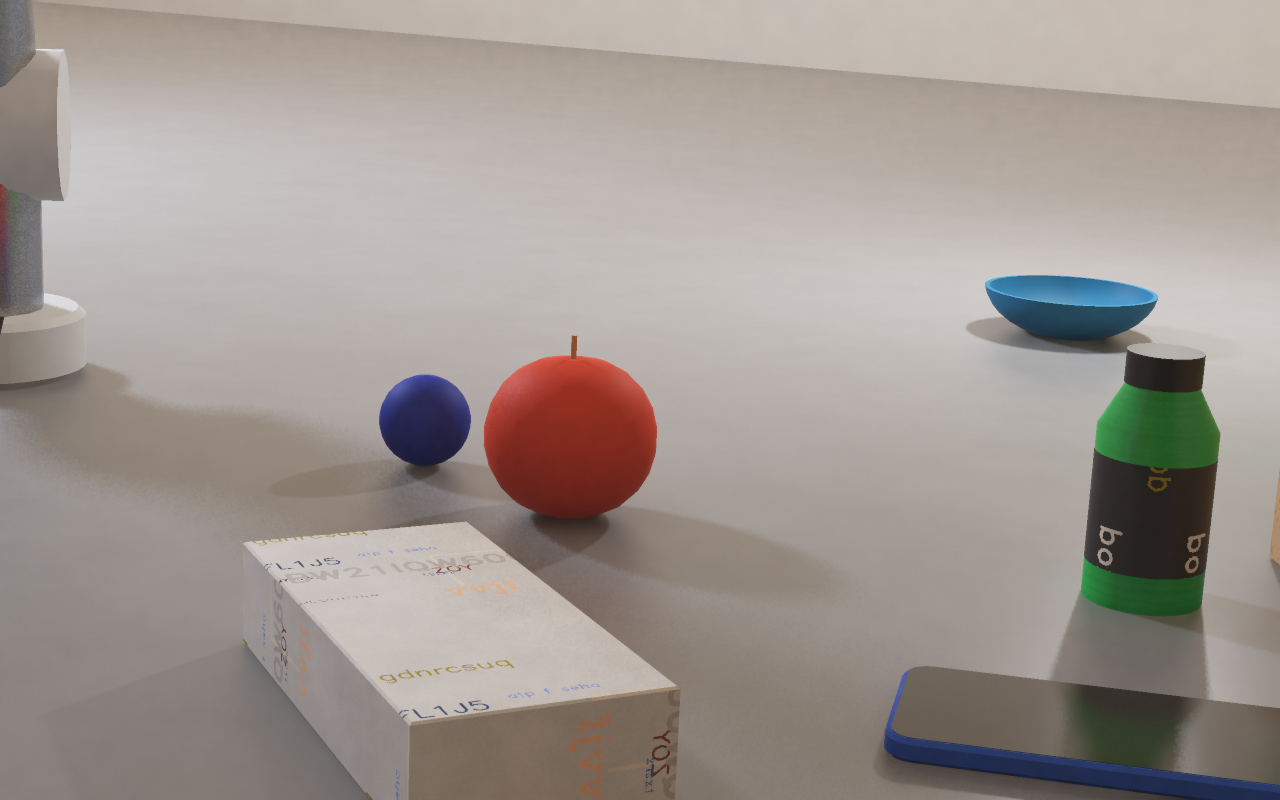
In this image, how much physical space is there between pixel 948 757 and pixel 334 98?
214.4 cm

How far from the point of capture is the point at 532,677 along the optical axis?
61.5 cm

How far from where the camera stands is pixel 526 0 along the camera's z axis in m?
3.834

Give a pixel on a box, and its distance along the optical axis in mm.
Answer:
(455, 670), 618 mm

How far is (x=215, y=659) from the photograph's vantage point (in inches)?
28.46

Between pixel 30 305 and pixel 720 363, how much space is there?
1.283ft

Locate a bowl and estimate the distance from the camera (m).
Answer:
(1070, 315), 1.308 m

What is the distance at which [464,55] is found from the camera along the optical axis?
3.500 m

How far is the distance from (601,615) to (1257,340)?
2.387ft

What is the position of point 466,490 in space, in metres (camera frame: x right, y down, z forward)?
(-0.078, 0.041, 0.942)

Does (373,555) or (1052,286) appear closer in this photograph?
(373,555)

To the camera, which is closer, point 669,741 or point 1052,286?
point 669,741

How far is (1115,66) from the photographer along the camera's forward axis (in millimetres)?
3290

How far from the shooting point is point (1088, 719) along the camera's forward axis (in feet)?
2.235

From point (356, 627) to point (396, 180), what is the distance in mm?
1330

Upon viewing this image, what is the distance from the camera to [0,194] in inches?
42.63

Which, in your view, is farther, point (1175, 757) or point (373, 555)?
point (373, 555)

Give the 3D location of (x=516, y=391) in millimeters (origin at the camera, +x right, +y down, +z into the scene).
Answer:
(-52, -4, 883)

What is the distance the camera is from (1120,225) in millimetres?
1861
